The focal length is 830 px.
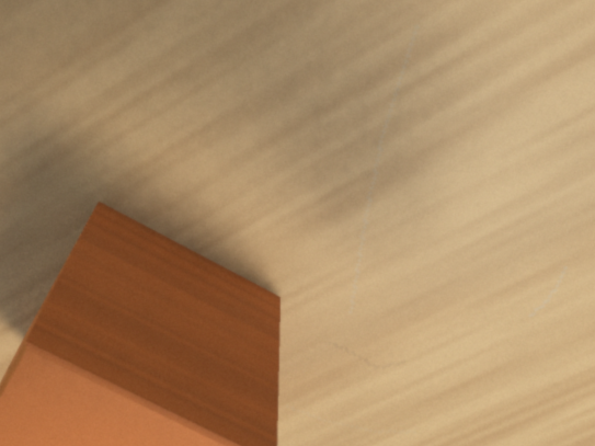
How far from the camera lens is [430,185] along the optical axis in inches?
5.66

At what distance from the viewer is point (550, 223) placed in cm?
14.7

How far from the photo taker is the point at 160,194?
14.4cm

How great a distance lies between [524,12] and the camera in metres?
0.13

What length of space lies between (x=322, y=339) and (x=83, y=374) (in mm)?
61

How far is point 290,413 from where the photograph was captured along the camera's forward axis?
0.17 meters

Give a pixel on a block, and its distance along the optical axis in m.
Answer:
[137,369], 0.112 m

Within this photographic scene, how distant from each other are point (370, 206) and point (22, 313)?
0.07 meters

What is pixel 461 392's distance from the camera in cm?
16.2

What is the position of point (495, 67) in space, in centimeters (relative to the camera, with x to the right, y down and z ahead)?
(3.2, -2.5, 13.5)

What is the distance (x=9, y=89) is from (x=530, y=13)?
0.09 metres

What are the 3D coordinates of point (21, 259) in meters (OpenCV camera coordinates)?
(-0.051, 0.007, 0.149)

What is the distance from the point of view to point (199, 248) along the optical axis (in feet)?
0.49

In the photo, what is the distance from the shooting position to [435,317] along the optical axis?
155 mm
